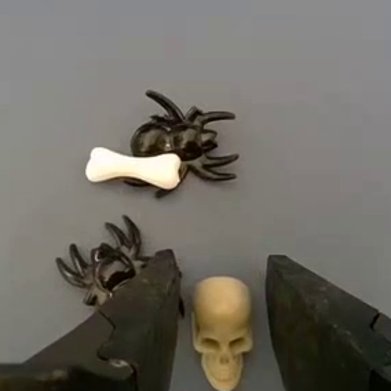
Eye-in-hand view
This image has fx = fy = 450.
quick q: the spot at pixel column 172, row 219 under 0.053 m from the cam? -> No.
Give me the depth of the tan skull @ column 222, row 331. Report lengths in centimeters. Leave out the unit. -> 10.1
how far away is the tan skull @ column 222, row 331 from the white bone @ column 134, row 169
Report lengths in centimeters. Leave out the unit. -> 4.6
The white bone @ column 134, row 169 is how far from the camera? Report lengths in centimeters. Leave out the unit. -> 11.6
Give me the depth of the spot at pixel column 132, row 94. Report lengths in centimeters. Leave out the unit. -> 12.6
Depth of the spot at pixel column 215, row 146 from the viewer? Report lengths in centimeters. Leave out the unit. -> 12.0
